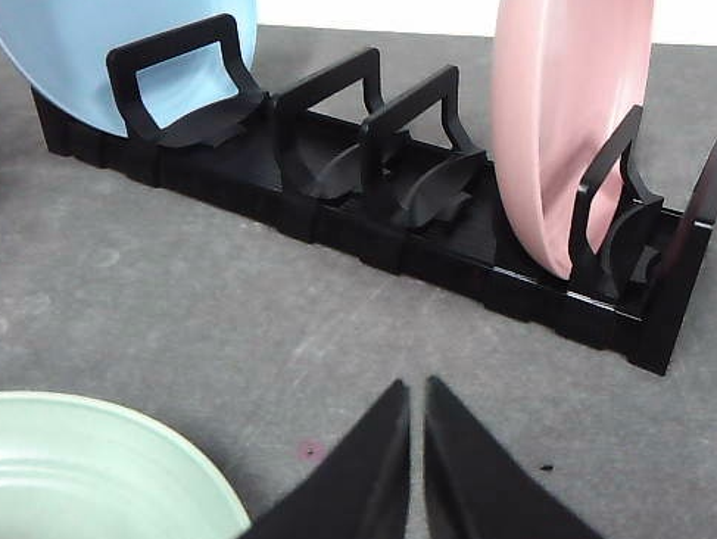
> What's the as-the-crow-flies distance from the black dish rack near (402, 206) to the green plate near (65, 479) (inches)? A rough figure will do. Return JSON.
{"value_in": 8}
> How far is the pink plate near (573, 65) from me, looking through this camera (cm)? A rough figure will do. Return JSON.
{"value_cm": 33}
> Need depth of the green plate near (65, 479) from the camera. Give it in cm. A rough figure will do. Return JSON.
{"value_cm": 24}
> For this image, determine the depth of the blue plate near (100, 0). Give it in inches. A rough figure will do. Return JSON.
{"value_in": 17}
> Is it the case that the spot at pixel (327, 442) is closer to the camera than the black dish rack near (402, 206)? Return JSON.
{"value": true}
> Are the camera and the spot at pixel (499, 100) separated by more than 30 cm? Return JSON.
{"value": false}
